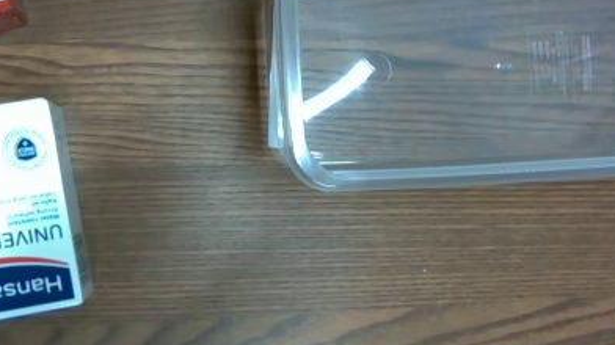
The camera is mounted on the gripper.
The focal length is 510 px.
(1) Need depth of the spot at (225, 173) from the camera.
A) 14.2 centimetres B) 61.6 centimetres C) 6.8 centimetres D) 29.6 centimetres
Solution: D) 29.6 centimetres
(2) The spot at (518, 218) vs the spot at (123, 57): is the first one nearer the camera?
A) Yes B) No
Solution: B) No
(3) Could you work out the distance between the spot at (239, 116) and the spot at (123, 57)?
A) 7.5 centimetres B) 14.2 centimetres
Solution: A) 7.5 centimetres
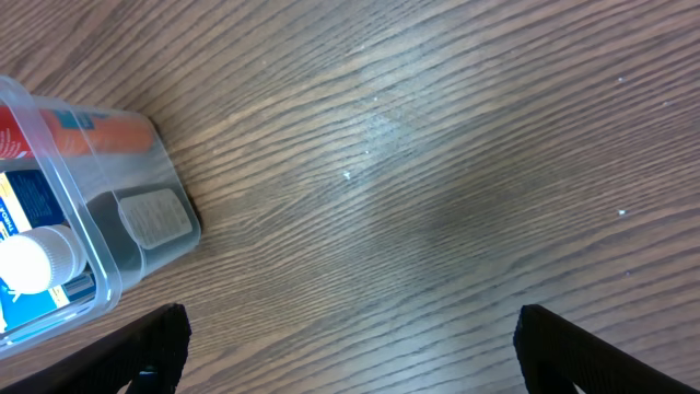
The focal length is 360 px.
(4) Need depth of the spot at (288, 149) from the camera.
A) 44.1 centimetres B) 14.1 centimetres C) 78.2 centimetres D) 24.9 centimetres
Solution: D) 24.9 centimetres
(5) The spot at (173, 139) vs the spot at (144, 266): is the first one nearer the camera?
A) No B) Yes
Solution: A) No
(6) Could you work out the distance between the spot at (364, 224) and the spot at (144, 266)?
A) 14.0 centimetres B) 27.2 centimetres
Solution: A) 14.0 centimetres
